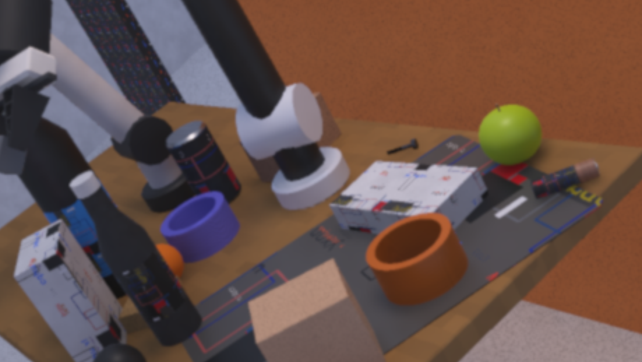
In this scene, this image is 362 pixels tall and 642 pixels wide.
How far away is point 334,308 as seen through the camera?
3.124 feet

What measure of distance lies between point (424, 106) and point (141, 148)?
568 mm

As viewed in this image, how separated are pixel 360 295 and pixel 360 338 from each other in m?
0.157

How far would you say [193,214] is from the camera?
4.758ft

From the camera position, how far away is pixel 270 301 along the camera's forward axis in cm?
100.7

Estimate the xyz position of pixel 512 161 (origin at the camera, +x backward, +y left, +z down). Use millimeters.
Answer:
(-1191, -220, -22)

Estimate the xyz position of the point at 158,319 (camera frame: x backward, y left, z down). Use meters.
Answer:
(-1.201, 0.193, 0.164)

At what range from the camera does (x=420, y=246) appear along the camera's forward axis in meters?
1.127

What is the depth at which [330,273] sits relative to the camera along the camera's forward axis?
1.000 meters

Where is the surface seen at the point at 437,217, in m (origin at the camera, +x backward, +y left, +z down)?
(-1.093, -0.123, 0.039)

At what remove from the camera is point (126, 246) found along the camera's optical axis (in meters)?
1.160

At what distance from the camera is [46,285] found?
1.204m

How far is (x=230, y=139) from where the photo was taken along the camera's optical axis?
1726mm

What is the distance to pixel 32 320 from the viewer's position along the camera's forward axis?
1473 mm
